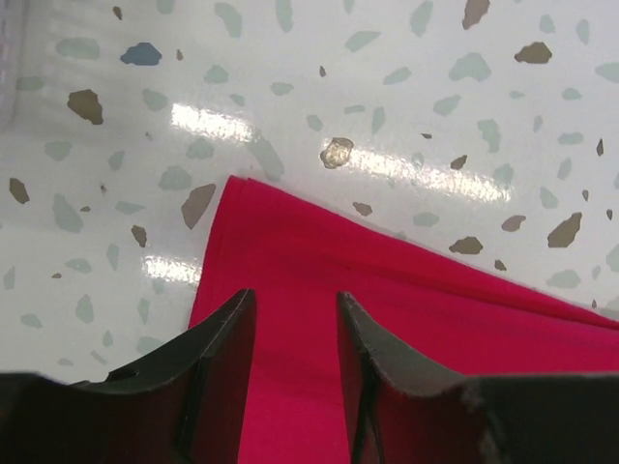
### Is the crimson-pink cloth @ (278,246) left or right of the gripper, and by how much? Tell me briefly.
From here, 1.2 cm left.

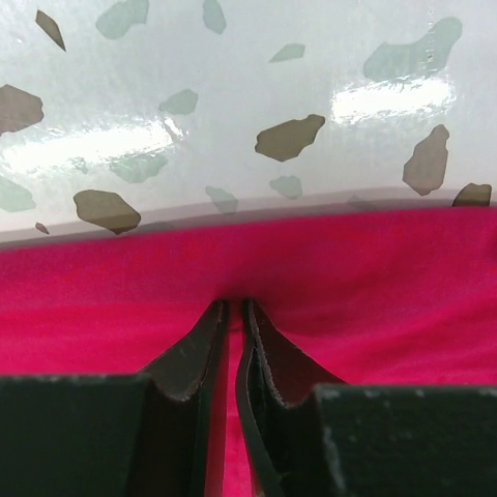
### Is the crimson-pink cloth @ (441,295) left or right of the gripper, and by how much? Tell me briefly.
From here, 6.8 cm right.

